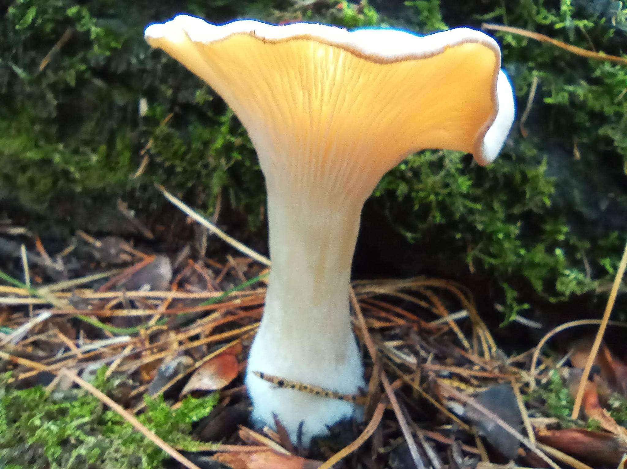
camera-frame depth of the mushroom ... 8.7 cm.
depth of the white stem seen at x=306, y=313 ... 9.8 cm.
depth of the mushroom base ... 9.9 cm.
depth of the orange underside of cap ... 7.8 cm.
